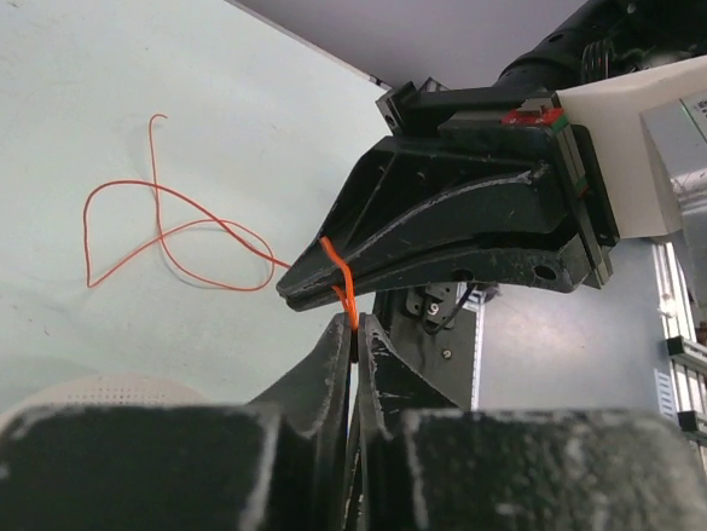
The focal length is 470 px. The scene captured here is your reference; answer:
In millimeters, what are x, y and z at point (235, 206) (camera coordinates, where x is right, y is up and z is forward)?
(-128, 64, 511)

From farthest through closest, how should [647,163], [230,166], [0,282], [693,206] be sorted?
[230,166], [0,282], [647,163], [693,206]

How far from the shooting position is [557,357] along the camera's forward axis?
0.638 metres

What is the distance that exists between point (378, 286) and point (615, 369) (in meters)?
0.628

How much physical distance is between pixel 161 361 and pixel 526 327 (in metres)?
0.456

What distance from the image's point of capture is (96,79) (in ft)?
1.626

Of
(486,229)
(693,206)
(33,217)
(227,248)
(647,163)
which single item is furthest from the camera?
(227,248)

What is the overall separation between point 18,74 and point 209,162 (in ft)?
0.634

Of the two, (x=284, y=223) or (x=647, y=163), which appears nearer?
(x=647, y=163)

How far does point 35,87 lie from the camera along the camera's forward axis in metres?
0.463

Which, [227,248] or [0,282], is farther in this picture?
[227,248]

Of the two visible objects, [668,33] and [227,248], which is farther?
[227,248]

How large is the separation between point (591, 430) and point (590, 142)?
135 mm

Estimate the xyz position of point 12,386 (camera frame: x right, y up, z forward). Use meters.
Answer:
(-0.262, -0.093, 0.363)

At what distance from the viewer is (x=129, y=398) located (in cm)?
33.7

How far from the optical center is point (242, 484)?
0.104 feet

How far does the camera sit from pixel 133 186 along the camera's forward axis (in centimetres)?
46.8

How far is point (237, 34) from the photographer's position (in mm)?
610

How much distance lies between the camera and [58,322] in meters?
0.393

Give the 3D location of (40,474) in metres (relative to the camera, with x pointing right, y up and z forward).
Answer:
(-0.021, -0.014, 0.032)

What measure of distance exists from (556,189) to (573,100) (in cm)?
2.7

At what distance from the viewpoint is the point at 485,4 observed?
635 millimetres

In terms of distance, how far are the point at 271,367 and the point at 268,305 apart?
63 millimetres
